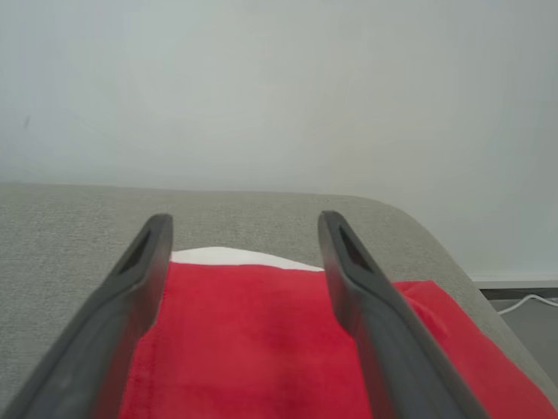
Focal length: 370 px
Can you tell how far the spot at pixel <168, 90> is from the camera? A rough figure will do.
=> Close to 16 inches.
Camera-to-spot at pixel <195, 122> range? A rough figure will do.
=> Roughly 17 inches from the viewpoint.
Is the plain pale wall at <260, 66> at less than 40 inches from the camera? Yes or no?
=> yes
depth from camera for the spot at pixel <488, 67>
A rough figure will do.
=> It's about 18 inches away.
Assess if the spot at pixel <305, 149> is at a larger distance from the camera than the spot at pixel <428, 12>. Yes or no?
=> yes
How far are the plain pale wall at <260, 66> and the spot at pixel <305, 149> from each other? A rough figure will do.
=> Estimated: 5 inches.
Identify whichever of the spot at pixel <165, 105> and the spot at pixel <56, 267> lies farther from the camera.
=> The spot at pixel <165, 105>, I'd say.
